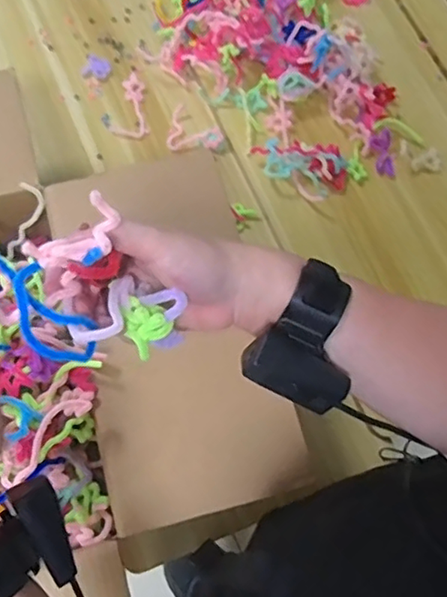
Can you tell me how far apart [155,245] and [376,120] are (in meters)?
0.779

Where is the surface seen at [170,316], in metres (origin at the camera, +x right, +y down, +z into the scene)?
(-0.036, 0.013, 0.384)

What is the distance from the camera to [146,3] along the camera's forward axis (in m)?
1.117

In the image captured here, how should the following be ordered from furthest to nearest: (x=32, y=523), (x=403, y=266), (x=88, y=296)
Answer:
(x=403, y=266), (x=88, y=296), (x=32, y=523)

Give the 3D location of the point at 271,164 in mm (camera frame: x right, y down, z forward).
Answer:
(77, -218, 951)

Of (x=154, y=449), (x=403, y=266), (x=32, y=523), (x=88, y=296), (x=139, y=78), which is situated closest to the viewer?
(x=32, y=523)

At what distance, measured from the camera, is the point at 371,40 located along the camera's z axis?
1.142m

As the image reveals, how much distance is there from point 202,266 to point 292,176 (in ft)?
2.032

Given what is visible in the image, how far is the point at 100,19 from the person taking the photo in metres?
1.106

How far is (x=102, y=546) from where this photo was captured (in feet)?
1.875

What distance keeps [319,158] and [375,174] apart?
0.373 feet

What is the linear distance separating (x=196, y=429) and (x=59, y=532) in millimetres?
242

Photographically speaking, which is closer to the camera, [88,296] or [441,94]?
[88,296]

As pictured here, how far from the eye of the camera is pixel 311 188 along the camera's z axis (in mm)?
960

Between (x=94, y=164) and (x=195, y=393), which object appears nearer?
(x=195, y=393)

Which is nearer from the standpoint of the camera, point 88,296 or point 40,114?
point 88,296

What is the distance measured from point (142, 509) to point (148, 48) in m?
0.859

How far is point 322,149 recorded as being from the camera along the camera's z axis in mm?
957

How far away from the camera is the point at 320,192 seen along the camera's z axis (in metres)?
0.965

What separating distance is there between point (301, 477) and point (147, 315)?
317 millimetres

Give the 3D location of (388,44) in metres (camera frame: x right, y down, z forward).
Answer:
(0.310, -0.478, 1.135)

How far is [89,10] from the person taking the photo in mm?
1118

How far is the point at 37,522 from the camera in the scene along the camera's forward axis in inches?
14.43
